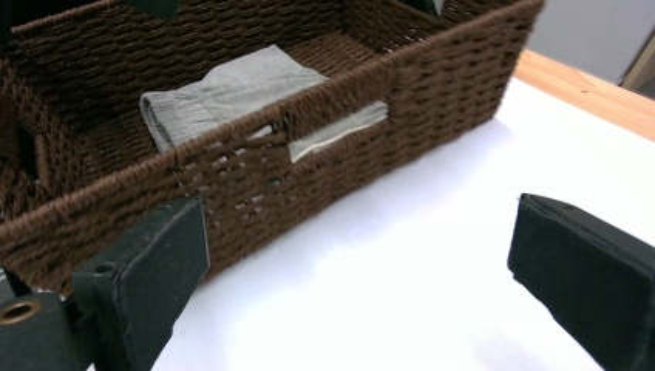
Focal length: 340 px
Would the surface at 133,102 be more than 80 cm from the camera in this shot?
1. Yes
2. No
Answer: 2.
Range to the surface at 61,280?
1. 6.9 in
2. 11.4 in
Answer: 1.
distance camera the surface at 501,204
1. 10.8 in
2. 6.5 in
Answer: 1.
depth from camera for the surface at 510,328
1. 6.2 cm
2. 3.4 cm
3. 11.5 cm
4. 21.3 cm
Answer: 4.
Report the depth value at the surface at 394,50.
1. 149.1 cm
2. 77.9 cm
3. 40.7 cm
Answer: 3.
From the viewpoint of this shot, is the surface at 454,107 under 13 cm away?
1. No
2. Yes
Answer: 1.
